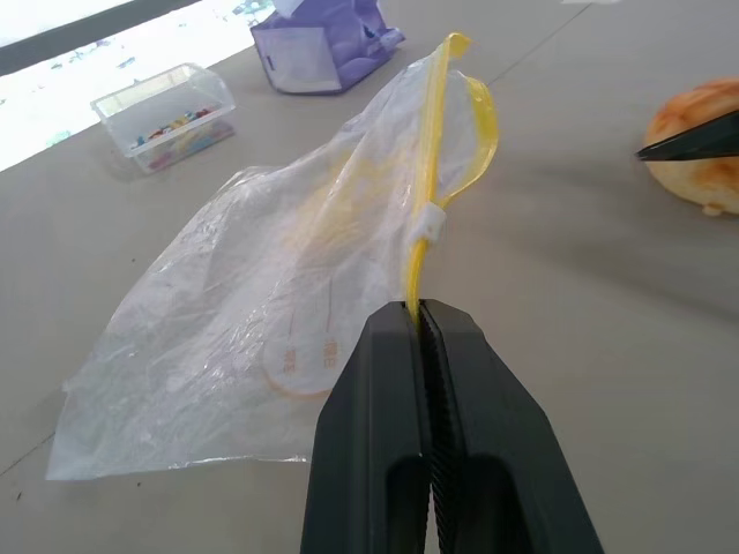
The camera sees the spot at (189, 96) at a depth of 0.43 m.
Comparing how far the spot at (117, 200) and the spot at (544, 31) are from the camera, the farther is the spot at (544, 31).
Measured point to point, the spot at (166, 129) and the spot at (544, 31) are 0.36 m apart.
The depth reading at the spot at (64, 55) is 0.65 m.
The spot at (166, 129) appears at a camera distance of 0.41 m.
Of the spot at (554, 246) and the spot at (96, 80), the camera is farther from the spot at (96, 80).
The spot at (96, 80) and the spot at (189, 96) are 0.40 m apart.
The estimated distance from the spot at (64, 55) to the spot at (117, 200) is 0.46 m.
